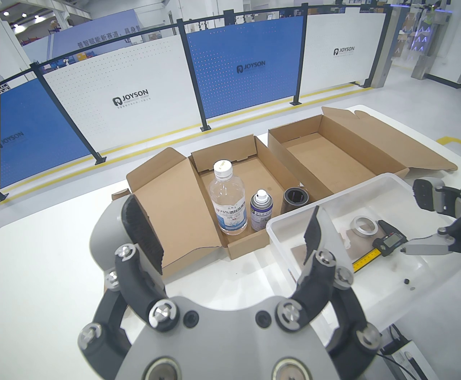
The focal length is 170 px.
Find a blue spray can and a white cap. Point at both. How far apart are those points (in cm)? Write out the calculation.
Blue spray can: at (262, 211), depth: about 33.5 cm
White cap: at (223, 169), depth: about 27.4 cm
Gap across the image: about 10.2 cm
Depth gap = 33.5 - 27.4 = 6.1 cm
Straight-line distance = sqrt(gap across the image^2 + depth gap^2) = sqrt(10.2^2 + 6.1^2) = 11.9 cm
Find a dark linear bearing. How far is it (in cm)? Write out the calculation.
Position in the image: (294, 200)
Opposite edges: (282, 202), (307, 193)
Size in the image = sqrt((307 - 282)^2 + (202 - 193)^2) = 27 px
Actual size: about 5.8 cm
Depth = focal length * actual size / size in the image = 170 * 5.8 / 27 = 36.5 cm
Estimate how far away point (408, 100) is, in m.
2.228
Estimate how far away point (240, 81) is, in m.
2.178
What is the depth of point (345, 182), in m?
0.459
